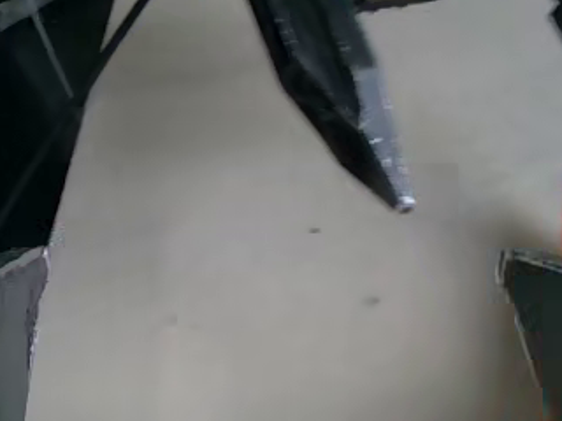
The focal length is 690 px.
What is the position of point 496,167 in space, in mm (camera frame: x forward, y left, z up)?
(242, -74, 15)

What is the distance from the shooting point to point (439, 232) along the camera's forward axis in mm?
227

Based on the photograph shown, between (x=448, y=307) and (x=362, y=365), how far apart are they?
3.1cm

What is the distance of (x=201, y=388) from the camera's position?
205 millimetres

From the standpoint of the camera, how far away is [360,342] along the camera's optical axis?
20.4 cm

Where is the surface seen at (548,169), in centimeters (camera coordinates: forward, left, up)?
(23.6, -8.9, 1.4)

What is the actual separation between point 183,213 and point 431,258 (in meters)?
0.093

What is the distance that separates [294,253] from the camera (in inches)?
9.20

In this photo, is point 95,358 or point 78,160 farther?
point 78,160

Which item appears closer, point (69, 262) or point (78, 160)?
point (69, 262)

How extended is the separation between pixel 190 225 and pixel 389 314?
8.3cm

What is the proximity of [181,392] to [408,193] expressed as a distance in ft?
0.332

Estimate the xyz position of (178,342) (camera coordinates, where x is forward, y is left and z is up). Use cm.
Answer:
(21.8, 3.3, -4.2)

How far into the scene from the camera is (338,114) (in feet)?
0.475

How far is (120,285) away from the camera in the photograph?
241 mm

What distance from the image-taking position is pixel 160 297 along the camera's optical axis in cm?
23.3

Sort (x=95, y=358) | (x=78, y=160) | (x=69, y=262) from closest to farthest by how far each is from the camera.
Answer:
(x=95, y=358)
(x=69, y=262)
(x=78, y=160)

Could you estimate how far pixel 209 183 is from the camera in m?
0.268

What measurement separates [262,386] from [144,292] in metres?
0.059

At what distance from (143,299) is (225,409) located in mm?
54

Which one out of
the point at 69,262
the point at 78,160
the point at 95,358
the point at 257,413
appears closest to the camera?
the point at 257,413

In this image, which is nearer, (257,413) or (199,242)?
(257,413)

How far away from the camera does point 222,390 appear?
20.3 cm
